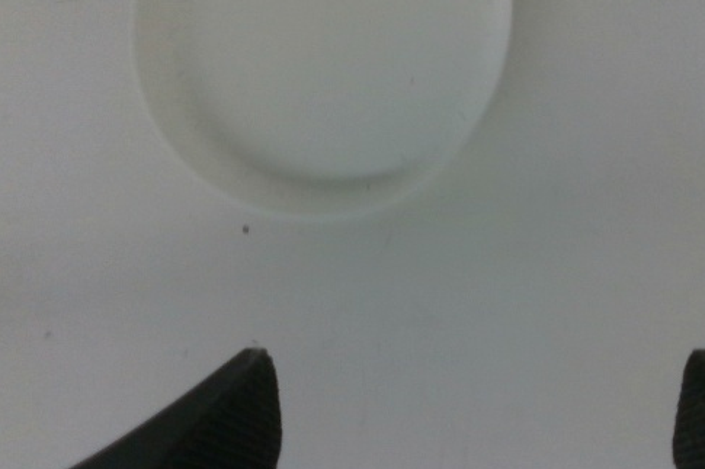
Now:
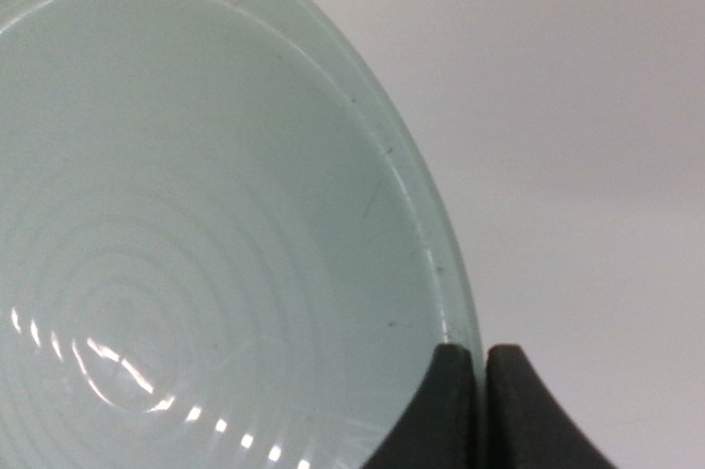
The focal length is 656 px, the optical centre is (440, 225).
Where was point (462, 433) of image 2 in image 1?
on the gripper
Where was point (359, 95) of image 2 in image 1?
out of view
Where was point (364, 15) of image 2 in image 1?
out of view
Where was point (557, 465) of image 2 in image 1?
on the gripper
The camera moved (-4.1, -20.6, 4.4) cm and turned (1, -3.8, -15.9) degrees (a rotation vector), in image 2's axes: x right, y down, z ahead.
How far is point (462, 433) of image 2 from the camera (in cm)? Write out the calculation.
In image 1: it moves with the camera, so can't triangulate
Depth by eye ≈ 8.7 cm
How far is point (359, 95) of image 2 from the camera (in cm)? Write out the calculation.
In image 1: out of view, so can't triangulate
Depth by eye ≈ 30.5 cm
